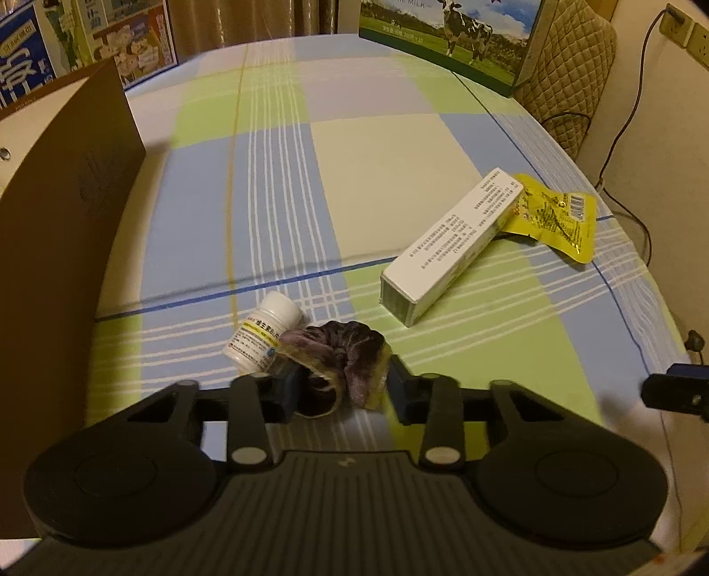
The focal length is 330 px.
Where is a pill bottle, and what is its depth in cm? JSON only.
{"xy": [262, 332], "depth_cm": 16.9}
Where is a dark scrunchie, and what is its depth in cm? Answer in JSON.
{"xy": [341, 355], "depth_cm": 14.5}
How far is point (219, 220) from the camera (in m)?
0.236
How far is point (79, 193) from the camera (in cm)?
16.7
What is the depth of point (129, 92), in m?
0.349
